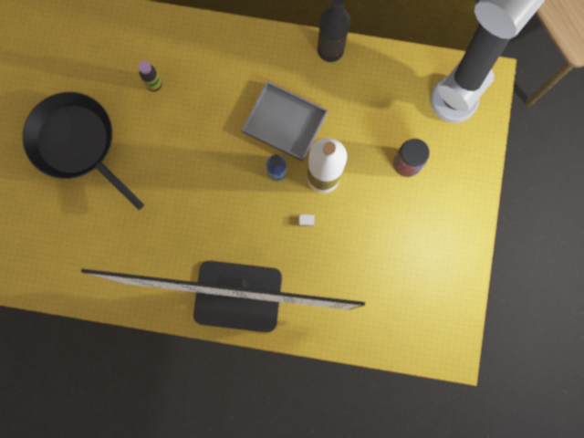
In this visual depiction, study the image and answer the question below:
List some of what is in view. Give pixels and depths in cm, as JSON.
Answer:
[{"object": "bottle", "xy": [333, 32], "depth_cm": 174.8}, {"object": "jar", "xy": [411, 157], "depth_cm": 176.8}]

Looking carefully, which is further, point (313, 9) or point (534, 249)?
point (534, 249)

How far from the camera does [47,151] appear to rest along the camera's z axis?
189.1cm

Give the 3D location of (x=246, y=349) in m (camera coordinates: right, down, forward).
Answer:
(-0.170, 0.488, 2.627)

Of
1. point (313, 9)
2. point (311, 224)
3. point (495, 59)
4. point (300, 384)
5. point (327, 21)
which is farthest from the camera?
point (300, 384)

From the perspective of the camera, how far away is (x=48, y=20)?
1953mm

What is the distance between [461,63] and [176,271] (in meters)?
0.891

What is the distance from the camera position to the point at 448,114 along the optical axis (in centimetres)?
188.0

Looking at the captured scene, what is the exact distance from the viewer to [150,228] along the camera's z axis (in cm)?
186.5

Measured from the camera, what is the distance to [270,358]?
2622mm

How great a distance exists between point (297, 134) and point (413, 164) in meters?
0.338

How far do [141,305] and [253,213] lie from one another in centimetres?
37.8

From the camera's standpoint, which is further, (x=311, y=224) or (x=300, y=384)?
(x=300, y=384)

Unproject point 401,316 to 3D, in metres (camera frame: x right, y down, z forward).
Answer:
(0.288, 0.255, 1.832)

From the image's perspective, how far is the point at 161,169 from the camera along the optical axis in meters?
1.890

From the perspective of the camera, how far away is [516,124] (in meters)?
2.765

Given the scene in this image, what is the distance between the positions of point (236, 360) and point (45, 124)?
3.815 ft

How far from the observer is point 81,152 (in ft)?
6.206
